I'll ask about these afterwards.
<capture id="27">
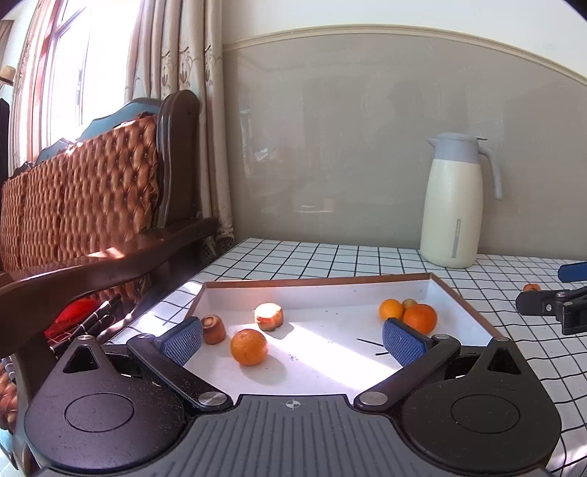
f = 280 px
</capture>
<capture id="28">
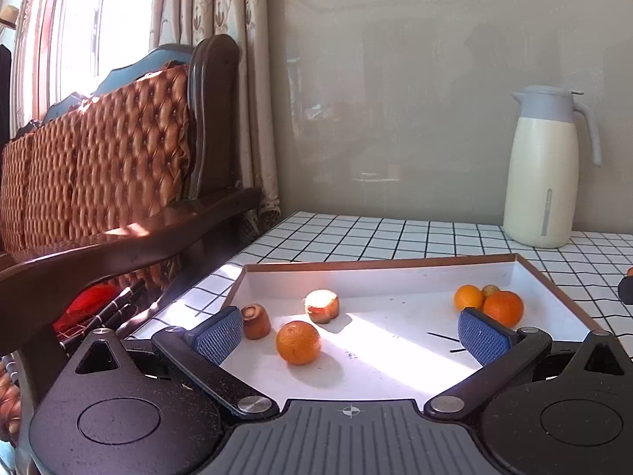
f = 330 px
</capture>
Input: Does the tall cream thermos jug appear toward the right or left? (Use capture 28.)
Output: right
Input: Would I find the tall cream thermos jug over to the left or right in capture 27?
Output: right
